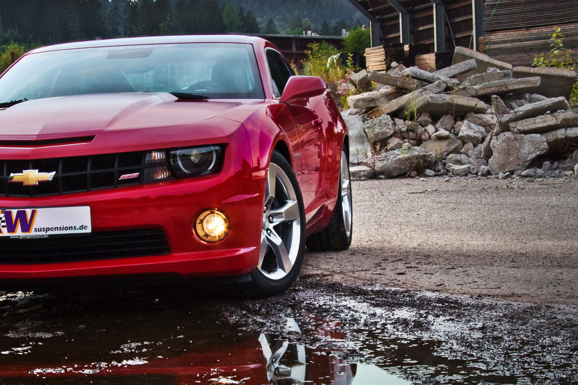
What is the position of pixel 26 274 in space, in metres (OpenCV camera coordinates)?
(-1.11, 0.34, 4.02)

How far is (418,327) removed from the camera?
396 cm

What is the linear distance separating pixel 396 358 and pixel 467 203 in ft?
21.7

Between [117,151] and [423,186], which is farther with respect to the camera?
[423,186]

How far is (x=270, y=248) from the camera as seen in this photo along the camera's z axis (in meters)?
4.71

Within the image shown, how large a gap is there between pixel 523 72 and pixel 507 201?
6.87m

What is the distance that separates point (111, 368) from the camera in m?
3.31

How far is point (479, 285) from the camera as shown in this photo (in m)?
4.91

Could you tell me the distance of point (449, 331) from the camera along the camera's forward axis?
3.87 meters

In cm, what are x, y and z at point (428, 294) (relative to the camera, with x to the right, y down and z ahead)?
(68, 50, 469)

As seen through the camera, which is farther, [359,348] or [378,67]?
[378,67]

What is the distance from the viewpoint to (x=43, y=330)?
13.1 ft

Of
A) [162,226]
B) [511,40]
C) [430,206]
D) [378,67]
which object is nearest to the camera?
[162,226]

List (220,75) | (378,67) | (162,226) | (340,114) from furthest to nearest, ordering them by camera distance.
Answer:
(378,67)
(340,114)
(220,75)
(162,226)

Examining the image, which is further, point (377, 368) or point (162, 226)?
point (162, 226)

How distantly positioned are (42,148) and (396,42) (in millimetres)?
29683

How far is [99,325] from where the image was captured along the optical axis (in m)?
4.08

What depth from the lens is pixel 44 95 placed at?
534 cm

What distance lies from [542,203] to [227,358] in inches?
266

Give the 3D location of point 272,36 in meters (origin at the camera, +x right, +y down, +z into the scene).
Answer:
(-1.01, -9.30, 58.05)

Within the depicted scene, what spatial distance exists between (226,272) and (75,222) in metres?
0.68

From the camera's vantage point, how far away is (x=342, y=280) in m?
5.21

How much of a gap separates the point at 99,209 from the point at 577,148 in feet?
34.5
